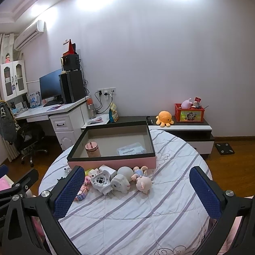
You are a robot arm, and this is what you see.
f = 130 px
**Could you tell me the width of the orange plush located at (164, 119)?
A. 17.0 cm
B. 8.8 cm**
A.

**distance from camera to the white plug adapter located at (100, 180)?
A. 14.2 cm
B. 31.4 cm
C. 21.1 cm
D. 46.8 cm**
B.

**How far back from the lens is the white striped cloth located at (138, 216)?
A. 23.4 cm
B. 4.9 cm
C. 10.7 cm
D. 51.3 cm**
A.

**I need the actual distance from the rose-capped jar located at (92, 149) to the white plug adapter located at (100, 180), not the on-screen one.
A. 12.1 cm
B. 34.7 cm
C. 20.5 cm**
A.

